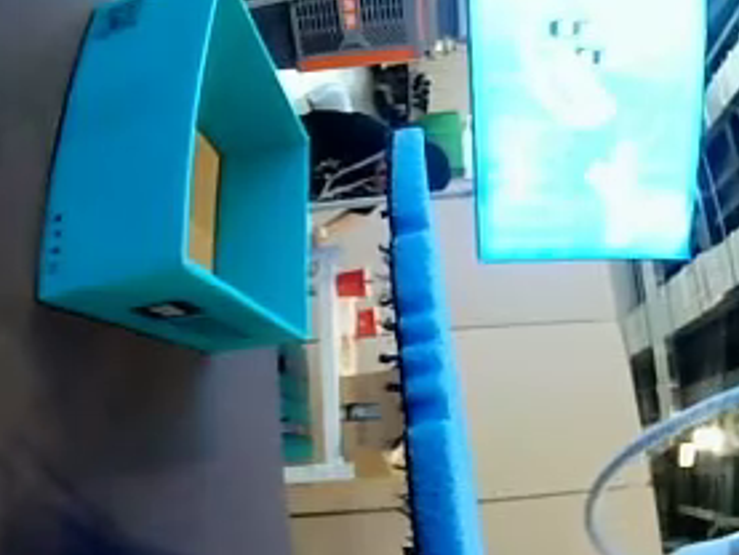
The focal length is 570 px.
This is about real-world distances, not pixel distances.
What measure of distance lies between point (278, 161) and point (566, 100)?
0.93m

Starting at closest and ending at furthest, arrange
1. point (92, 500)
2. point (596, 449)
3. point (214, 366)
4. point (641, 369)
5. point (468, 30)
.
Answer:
point (92, 500) < point (214, 366) < point (468, 30) < point (596, 449) < point (641, 369)

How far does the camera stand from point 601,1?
1274 millimetres

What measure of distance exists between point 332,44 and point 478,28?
1962 mm

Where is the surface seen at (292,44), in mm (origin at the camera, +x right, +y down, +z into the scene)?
(-495, -1384, 3109)

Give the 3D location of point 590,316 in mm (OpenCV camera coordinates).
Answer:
(1022, 156, 2482)

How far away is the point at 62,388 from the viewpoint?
0.42m

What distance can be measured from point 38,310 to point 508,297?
2.37 metres

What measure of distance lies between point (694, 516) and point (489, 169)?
22.445 ft

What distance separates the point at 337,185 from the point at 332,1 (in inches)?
58.67

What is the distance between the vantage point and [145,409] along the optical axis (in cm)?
55.0

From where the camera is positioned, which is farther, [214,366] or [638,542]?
[638,542]

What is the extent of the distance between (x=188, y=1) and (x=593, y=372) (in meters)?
2.30

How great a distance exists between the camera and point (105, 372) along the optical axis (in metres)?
0.49

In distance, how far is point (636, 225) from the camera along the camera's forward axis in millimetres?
1529

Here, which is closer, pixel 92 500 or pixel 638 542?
pixel 92 500

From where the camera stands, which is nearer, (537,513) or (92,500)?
(92,500)

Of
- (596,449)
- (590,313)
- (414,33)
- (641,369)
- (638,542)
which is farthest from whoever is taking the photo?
(641,369)

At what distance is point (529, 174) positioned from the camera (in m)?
1.50

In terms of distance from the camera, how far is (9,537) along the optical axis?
31.1 cm

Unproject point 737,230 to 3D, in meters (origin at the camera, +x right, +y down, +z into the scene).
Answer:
(4.171, -0.782, 5.588)

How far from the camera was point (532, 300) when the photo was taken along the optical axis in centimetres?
256.3

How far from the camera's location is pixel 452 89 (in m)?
7.13
